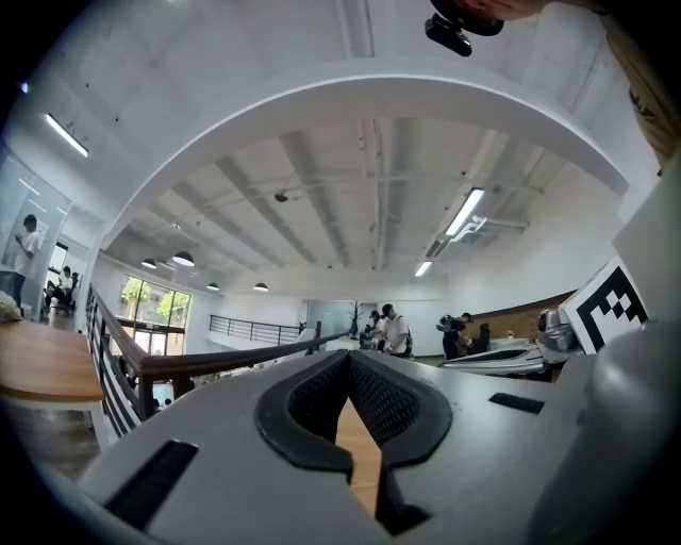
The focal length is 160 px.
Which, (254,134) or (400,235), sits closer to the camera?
(254,134)

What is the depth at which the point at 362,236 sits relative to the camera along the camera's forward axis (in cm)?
433.2

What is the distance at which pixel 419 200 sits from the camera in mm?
2750

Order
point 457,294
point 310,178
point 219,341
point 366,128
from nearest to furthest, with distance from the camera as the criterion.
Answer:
point 366,128 → point 310,178 → point 457,294 → point 219,341

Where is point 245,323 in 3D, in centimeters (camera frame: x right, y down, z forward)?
(-388.5, 203.0, 564.8)

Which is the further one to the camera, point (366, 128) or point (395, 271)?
point (395, 271)

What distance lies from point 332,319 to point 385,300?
83.56 inches

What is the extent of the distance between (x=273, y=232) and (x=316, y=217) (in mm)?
1609

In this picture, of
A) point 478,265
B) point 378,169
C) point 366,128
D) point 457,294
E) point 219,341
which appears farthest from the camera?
point 219,341

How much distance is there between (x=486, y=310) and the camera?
10.510 feet

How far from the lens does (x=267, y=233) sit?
4.334m

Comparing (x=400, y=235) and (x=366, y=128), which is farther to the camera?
(x=400, y=235)

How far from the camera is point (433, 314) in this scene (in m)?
5.045

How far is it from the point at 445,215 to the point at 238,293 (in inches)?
291.95

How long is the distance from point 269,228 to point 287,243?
78.0 centimetres

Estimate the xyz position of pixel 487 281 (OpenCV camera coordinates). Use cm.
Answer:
(369.5, 24.7, 330.4)

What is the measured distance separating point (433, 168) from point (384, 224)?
148.1cm

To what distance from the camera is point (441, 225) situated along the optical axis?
3240mm

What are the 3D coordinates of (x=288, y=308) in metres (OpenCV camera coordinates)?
(-2.070, 1.380, 5.859)

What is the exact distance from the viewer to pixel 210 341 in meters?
5.390

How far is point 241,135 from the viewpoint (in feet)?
2.121

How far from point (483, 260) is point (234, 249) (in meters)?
7.790

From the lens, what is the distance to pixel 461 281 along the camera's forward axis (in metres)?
4.502
